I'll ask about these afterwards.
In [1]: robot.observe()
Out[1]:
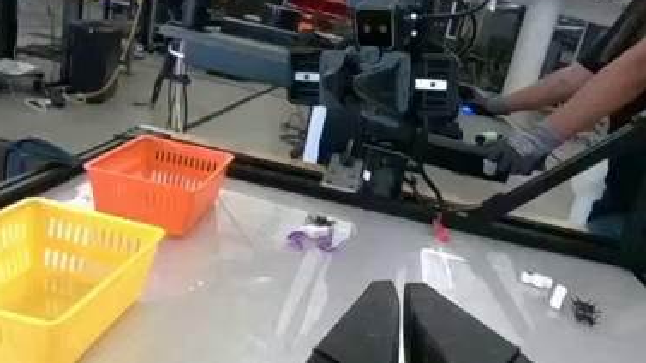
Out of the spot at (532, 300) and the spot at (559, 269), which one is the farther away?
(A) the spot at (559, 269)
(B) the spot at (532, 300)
(A) the spot at (559, 269)
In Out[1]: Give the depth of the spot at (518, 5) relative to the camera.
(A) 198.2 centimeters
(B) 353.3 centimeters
(B) 353.3 centimeters
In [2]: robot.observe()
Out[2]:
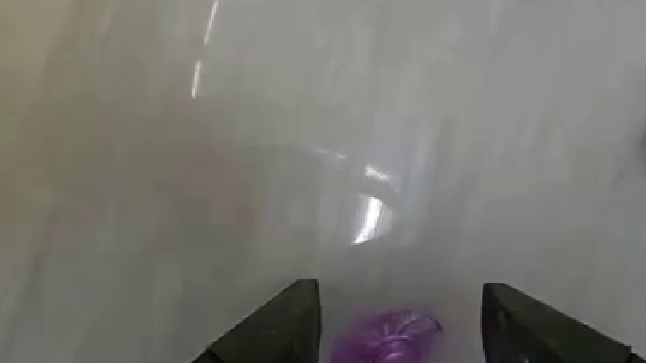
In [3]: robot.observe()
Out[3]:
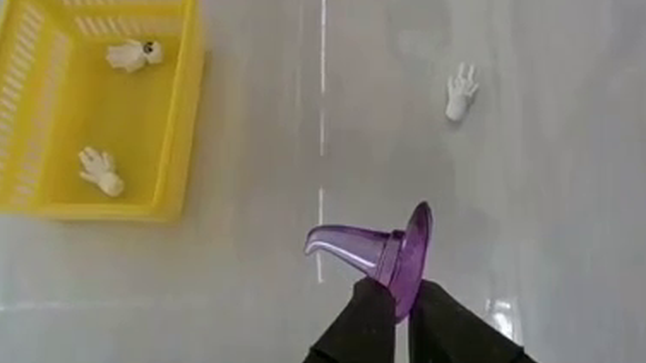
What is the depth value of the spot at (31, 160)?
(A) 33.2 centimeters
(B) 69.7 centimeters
(A) 33.2 centimeters
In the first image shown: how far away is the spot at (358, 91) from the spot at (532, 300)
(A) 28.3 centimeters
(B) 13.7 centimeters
(A) 28.3 centimeters
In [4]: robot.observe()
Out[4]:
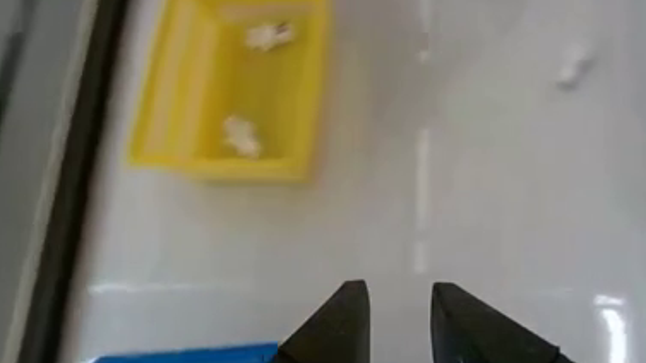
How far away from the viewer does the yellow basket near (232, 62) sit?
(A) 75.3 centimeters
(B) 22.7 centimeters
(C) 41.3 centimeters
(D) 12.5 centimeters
(C) 41.3 centimeters
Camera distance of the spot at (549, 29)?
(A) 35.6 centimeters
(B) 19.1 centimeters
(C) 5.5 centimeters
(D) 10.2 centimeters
(A) 35.6 centimeters
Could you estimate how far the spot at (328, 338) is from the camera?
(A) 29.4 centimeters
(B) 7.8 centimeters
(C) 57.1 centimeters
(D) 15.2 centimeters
(B) 7.8 centimeters
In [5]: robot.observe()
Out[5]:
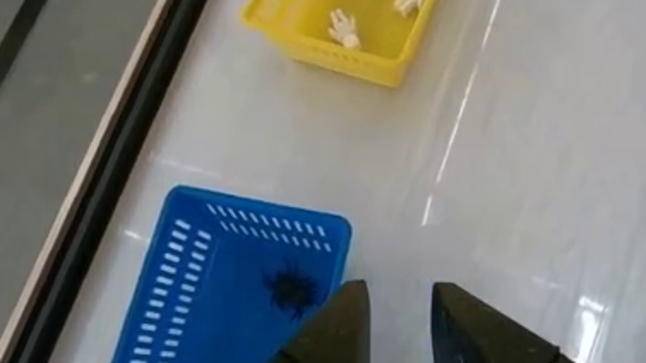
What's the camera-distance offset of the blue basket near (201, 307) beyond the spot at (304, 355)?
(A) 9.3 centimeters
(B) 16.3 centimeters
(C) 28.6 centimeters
(C) 28.6 centimeters
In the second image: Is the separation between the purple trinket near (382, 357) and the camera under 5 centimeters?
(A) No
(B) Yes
(A) No
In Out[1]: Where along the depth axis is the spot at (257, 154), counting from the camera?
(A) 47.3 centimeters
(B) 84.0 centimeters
(B) 84.0 centimeters
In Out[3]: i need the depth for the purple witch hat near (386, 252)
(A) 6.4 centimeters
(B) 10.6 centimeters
(B) 10.6 centimeters
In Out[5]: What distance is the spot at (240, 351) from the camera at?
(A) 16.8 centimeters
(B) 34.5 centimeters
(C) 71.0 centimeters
(B) 34.5 centimeters
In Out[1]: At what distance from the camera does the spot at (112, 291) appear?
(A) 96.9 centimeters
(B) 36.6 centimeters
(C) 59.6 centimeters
(B) 36.6 centimeters
